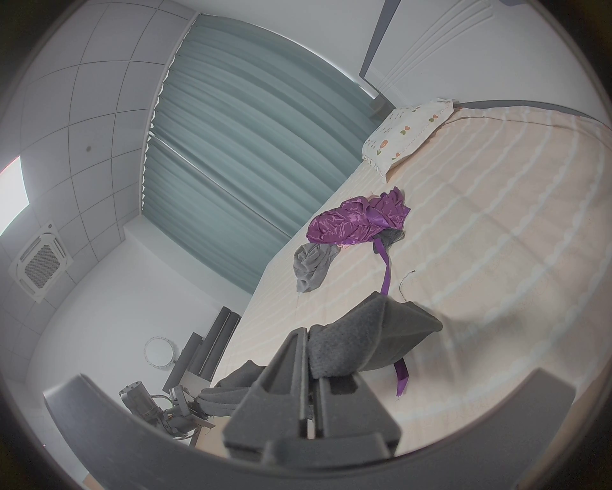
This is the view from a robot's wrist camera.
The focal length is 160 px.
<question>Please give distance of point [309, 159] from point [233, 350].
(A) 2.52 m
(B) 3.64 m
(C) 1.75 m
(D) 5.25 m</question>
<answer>(C)</answer>
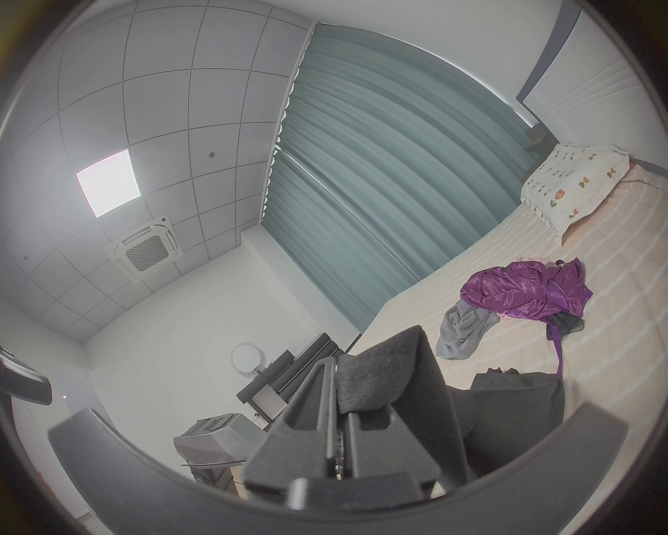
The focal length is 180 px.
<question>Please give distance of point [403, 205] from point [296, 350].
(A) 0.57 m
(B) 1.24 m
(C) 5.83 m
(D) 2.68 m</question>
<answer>(D)</answer>
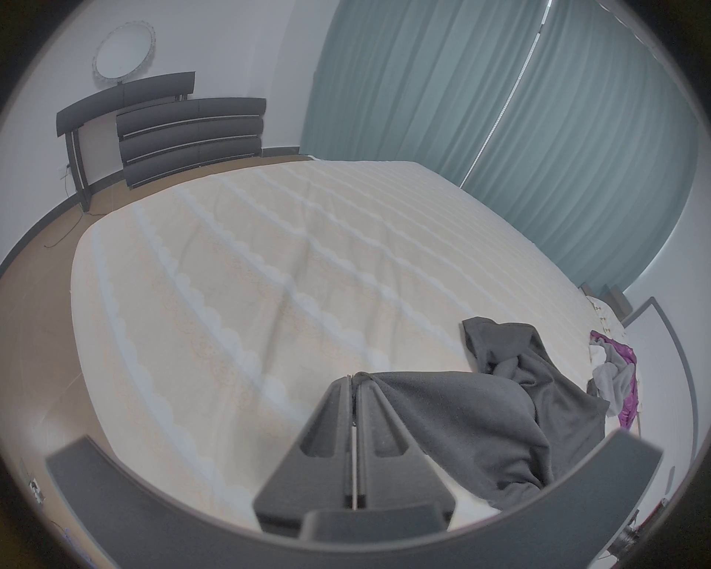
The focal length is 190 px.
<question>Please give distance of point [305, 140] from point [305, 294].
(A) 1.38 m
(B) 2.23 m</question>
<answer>(B)</answer>
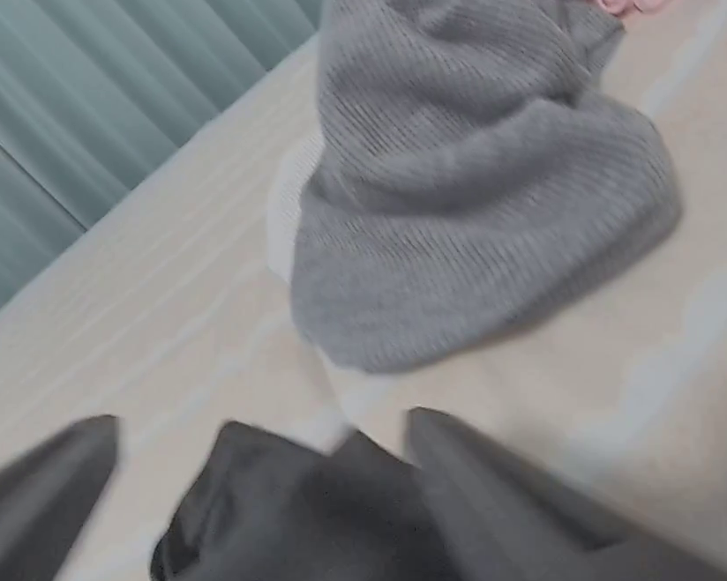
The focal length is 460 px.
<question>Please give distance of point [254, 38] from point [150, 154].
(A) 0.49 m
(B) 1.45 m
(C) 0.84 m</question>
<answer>(A)</answer>
